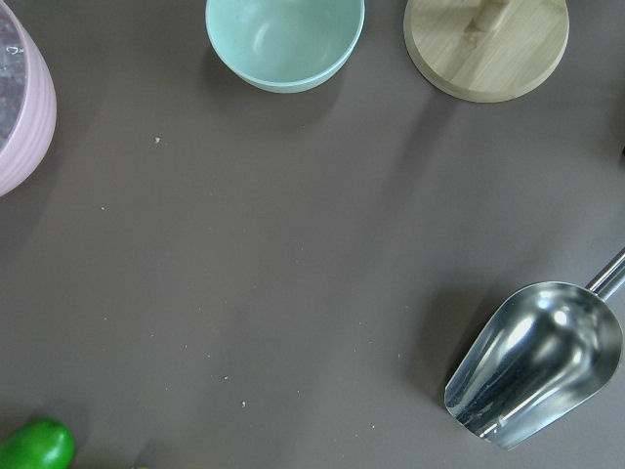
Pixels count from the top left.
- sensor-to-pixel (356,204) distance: 0.411 m
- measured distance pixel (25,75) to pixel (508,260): 0.419 m
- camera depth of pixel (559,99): 0.414 m
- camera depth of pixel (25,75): 0.342 m
